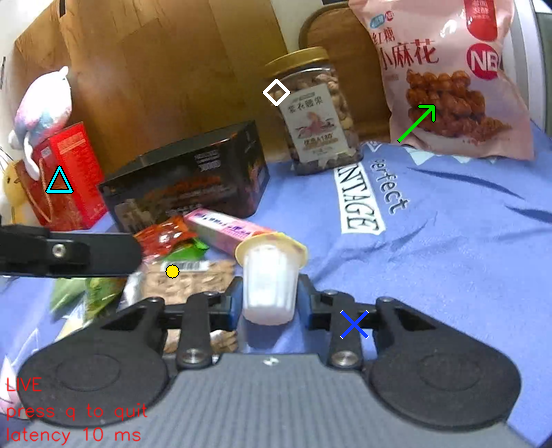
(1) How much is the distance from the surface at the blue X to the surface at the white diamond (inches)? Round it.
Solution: Straight line: 11 inches.
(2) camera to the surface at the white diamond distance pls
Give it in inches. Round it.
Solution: Its depth is about 11 inches.
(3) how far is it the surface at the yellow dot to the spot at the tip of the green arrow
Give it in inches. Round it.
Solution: 12 inches
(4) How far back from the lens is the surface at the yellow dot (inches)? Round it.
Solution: Maybe 7 inches.
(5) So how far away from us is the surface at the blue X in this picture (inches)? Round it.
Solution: Maybe 3 inches.
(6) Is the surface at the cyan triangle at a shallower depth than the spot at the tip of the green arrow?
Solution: no
